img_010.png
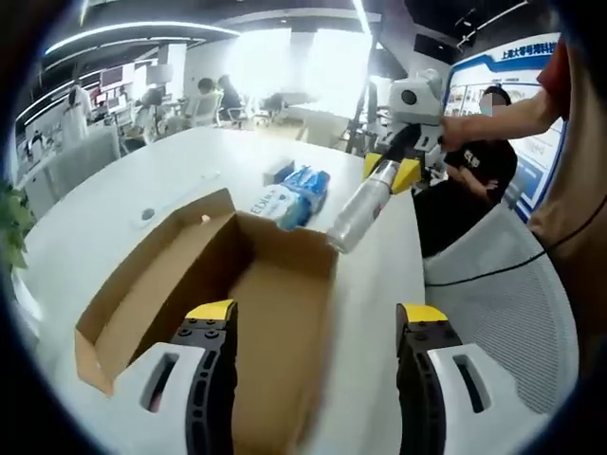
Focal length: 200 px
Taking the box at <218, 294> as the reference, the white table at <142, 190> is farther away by 16.8cm.
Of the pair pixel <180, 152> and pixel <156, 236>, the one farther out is pixel <180, 152>.
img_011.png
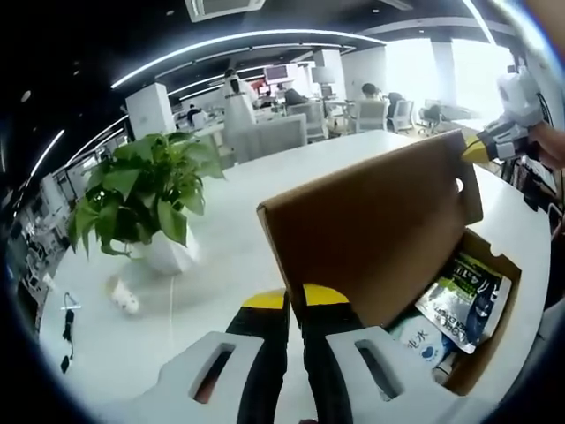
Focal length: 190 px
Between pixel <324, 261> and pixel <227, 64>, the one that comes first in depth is pixel <324, 261>.
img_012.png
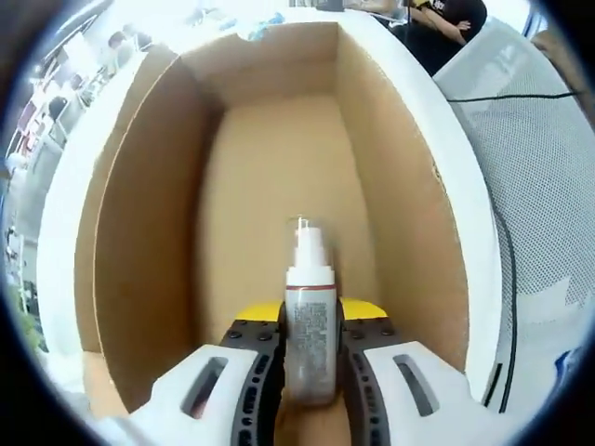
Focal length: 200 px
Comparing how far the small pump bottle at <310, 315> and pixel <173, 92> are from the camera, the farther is pixel <173, 92>.
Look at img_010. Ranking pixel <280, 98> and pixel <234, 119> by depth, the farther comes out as pixel <280, 98>.
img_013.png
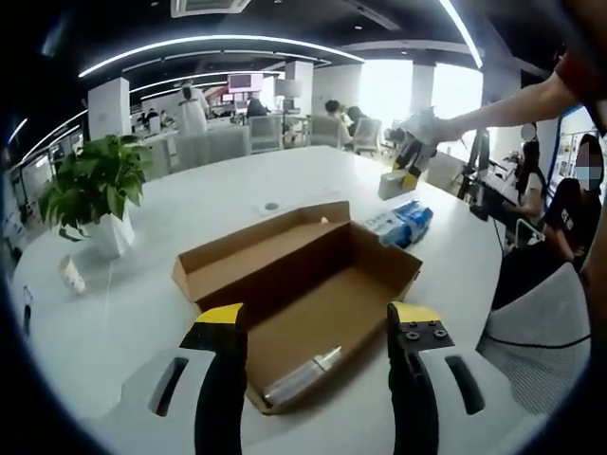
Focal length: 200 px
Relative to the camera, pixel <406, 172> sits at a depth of 43.8cm.
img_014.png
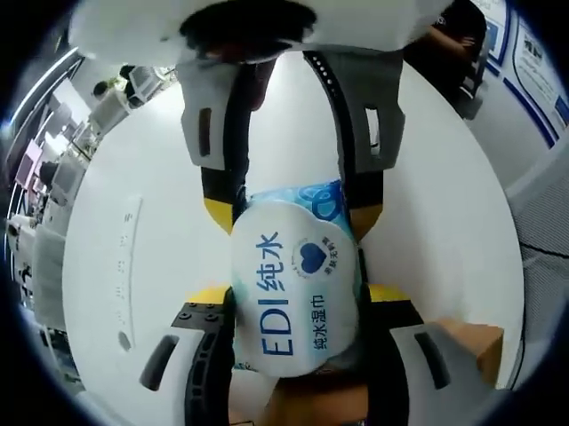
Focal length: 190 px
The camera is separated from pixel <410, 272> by 14.0cm.
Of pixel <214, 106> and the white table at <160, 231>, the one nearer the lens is pixel <214, 106>.
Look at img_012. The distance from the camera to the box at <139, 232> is 8.9cm.
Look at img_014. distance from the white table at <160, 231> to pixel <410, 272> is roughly 29.0cm
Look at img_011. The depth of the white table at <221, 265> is 36.8cm.
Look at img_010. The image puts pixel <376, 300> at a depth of 29.1cm.
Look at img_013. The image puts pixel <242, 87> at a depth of 261.9cm.
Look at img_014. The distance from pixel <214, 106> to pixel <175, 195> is 19.8cm.
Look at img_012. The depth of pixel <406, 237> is 9.3cm.
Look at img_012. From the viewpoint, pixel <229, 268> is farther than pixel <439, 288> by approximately 7.7cm.
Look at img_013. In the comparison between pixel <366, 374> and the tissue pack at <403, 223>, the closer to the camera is pixel <366, 374>.
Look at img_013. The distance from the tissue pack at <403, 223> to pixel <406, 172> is 12.8cm.
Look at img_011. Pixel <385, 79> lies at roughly 394.7cm from the camera.
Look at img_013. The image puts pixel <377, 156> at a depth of 386.8cm.
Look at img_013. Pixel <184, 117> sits 181.7cm from the camera.
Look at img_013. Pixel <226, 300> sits 22.8cm from the camera.
